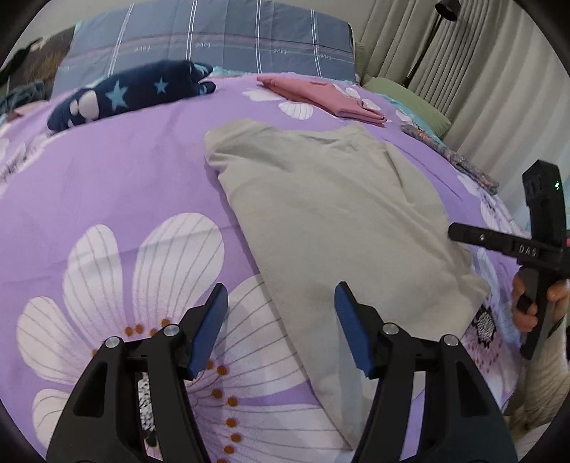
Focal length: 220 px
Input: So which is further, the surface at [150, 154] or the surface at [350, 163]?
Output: the surface at [350, 163]
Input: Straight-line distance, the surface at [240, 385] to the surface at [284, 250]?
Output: 8.7 cm
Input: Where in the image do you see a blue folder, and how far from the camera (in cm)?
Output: I can't spot any blue folder.
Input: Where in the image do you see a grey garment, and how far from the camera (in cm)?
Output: [338, 213], 17.7 cm
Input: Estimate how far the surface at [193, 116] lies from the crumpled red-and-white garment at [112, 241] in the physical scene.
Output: I can't spot any crumpled red-and-white garment.
